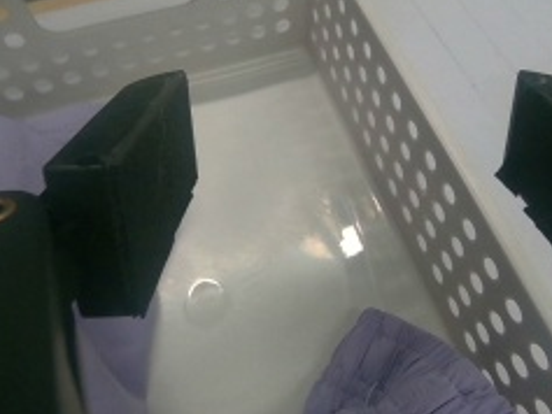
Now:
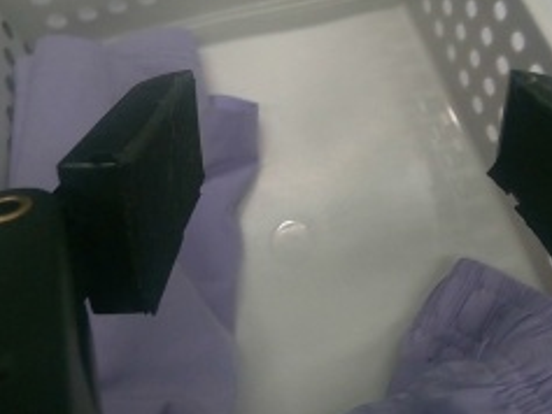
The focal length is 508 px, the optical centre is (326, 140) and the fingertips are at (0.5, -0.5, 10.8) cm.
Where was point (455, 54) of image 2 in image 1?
[357, 116]
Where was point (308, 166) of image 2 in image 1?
[223, 228]
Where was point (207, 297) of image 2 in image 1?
[113, 364]
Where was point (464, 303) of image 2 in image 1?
[366, 352]
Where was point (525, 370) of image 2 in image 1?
[406, 411]
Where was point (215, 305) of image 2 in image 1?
[121, 370]
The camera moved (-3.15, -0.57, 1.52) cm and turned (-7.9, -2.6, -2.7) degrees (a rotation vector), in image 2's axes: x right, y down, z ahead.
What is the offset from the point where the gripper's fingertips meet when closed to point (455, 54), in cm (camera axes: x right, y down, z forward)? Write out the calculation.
Match in image 1: (357, 116)
Lens distortion: small
With the camera's turn undone = (357, 116) rotated by (7.9, 2.6, 2.7) degrees = (384, 47)
Shift in x = 384 - 455 = -71 px
Pixels from centre = 384 - 326 = 58 px
Depth = (focal length · move right - pixels from centre · move ahead) / shift = (508 · (-3.15) - 58 · 1.52) / (-71) = (-1600.2 - 88.16) / (-71) = -1688.36 / (-71) = 23.8 cm
Right of the camera = (x - centre x) · depth / focal length = (455 - 326) · 23.8 / 508 = 6.0 cm
Down from the camera = (y - centre y) · depth / focal length = (54 - 140) · 23.8 / 508 = -4.0 cm
Offset = (right, down, depth) - fingertips = (6.0, -4.0, 23.8) - (0.5, -0.5, 10.8) = (5.5, -3.5, 13.0) cm
Would closing now pinch that exact spot? no
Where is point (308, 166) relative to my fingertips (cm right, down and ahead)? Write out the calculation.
Match in image 1: (223, 228)
Lens distortion: small
With the camera's turn undone = (223, 228) rotated by (7.9, 2.6, 2.7) degrees = (246, 152)
Shift in x = 246 - 308 = -62 px
Pixels from centre = 246 - 326 = -80 px
Depth = (focal length · move right - pixels from centre · move ahead) / shift = (508 · (-3.15) - (-80) · 1.52) / (-62) = (-1600.2 - (-121.6)) / (-62) = -1478.6 / (-62) = 23.8 cm
Right of the camera = (x - centre x) · depth / focal length = (308 - 326) · 23.8 / 508 = -0.8 cm
Down from the camera = (y - centre y) · depth / focal length = (166 - 140) · 23.8 / 508 = 1.2 cm
Offset = (right, down, depth) - fingertips = (-0.8, 1.2, 23.8) - (0.5, -0.5, 10.8) = (-1.3, 1.7, 13.0) cm
Would closing now pinch that exact spot? no
